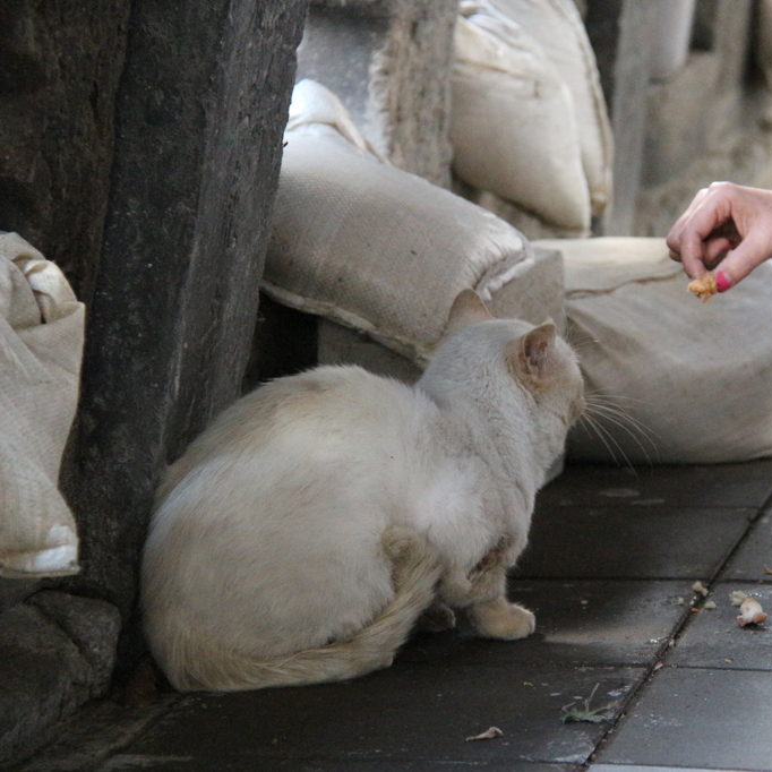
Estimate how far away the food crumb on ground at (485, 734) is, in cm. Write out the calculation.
Edges: (466, 739), (502, 730)
True size ≈ 5.8 cm
Size in pixels = sqrt((502 - 466)^2 + (739 - 730)^2) = 37 px
Focal length ≈ 2850 px
Distance = focal length * true size / size in pixels = 2850 * 5.8 / 37 = 446.8 cm
